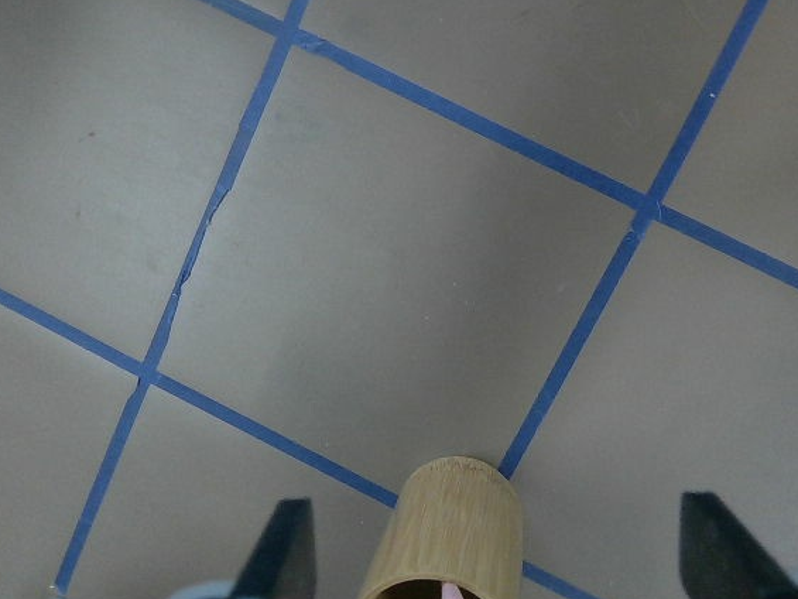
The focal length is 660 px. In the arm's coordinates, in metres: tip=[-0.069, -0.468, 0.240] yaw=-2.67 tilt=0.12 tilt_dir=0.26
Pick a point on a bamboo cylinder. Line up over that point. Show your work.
Bamboo cylinder: pixel (456, 524)
Going straight down, the gripper lands at: (512, 337)
Error right in the image ≈ -0.027 m
Error up in the image ≈ -0.084 m
Image right, in the arm's axes = (cos(yaw), sin(yaw)) = (cos(-2.67), sin(-2.67)) = (-0.891, -0.454)
Image up, in the arm's axes = (-sin(yaw), cos(yaw)) = (0.454, -0.891)
Move = error right · image right + error up · image up = -0.027 · (-0.891, -0.454) + (-0.084) · (0.454, -0.891) = (-0.014, 0.087) m
Goal = tip + move = (-0.069, -0.468) + (-0.014, 0.087) = (-0.083, -0.381) m
Distance to move = √((-0.014)² + 0.087²) = 0.088 m
Lined up already (within 0.02 m)? 0.088 ≥ 0.02, so no
